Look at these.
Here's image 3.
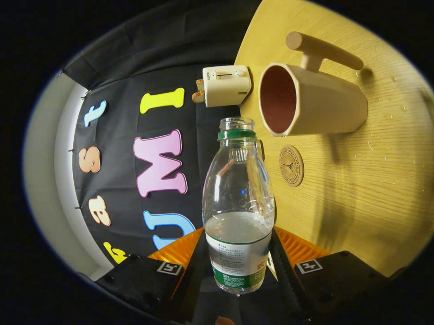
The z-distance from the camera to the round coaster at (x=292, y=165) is 275 mm.
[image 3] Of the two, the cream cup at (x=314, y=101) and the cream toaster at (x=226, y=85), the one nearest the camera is the cream cup.
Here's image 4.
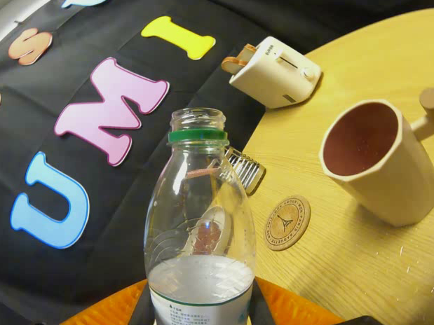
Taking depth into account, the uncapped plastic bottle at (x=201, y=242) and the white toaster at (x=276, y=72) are 450 mm apart.
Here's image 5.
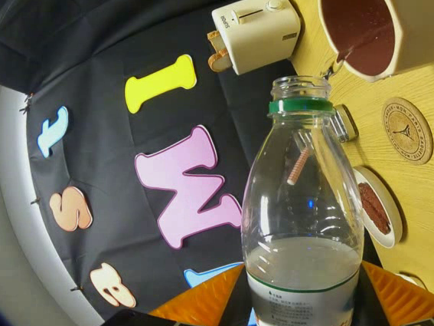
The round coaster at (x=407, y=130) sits 229 mm from the camera.
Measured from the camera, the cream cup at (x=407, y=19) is 64 mm away.
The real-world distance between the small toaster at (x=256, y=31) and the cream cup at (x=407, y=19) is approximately 383 mm.
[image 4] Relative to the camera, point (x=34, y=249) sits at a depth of 532 mm.
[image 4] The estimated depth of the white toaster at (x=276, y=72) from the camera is 439 mm.
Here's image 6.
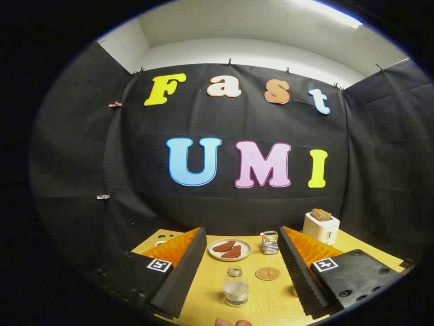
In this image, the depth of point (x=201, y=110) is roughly 821 mm.
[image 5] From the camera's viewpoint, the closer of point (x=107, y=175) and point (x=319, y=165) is point (x=319, y=165).
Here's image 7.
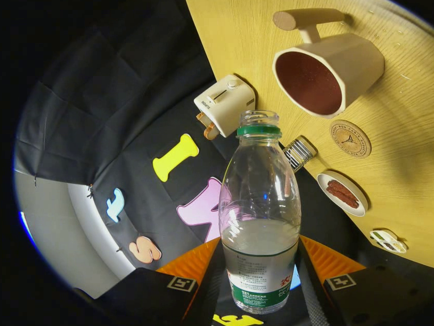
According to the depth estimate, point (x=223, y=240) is 111 mm from the camera.
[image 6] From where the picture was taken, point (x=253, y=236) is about 726 mm away.
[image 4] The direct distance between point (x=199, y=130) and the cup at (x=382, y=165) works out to 116 mm.
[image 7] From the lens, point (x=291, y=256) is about 96 mm away.
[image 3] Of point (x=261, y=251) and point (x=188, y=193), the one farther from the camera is point (x=188, y=193).
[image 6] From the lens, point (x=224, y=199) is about 781 mm away.
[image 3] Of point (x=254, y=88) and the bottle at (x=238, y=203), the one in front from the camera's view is the bottle at (x=238, y=203).
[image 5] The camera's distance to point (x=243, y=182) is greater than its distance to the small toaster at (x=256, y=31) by 303 mm.
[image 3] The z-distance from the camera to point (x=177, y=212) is 670 mm.
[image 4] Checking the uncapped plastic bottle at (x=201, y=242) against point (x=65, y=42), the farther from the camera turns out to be point (x=65, y=42).
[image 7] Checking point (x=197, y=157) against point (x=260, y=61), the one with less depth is point (x=260, y=61).
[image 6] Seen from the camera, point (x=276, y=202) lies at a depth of 785 mm.
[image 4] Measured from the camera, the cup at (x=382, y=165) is 121 mm away.
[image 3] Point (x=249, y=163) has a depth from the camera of 107 mm.
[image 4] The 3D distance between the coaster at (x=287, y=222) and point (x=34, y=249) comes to 775 mm.
